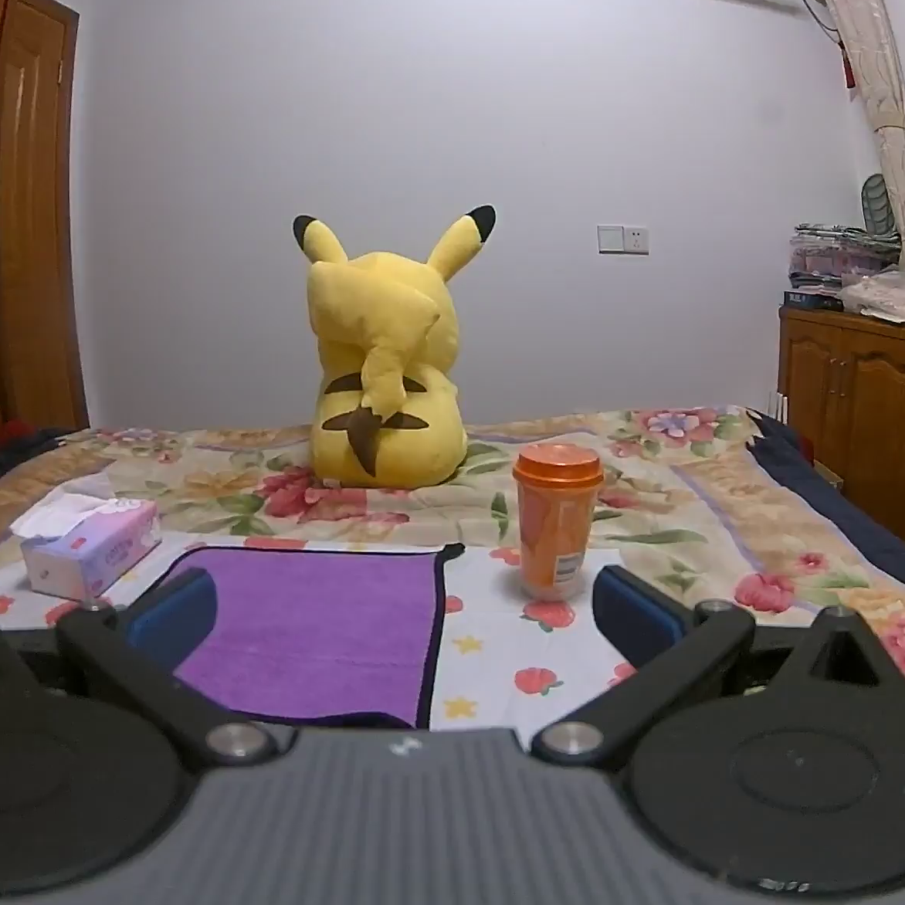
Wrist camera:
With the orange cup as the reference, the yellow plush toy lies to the left in the picture.
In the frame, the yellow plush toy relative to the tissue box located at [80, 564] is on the right.
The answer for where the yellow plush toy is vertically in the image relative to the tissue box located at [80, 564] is up.
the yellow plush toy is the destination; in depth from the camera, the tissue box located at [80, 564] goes farther
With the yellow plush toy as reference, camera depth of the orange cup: closer.
